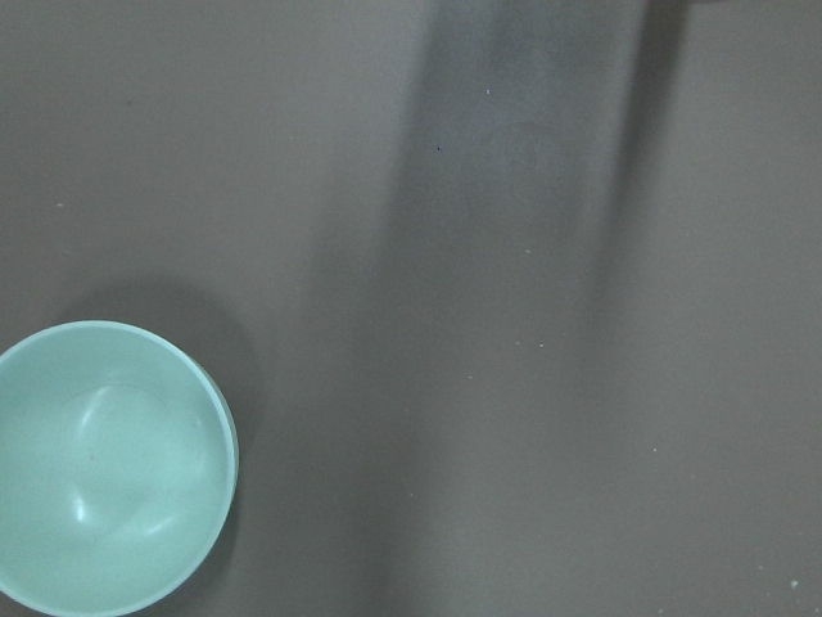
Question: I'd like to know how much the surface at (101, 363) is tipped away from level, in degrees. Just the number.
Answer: 60

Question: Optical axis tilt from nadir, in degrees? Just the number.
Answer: 5

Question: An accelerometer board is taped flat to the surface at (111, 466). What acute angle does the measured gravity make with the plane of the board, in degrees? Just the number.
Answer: 87

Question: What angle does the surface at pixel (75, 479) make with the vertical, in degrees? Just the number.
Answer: 67

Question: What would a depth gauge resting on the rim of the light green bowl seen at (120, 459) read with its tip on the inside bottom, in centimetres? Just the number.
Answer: 5.0

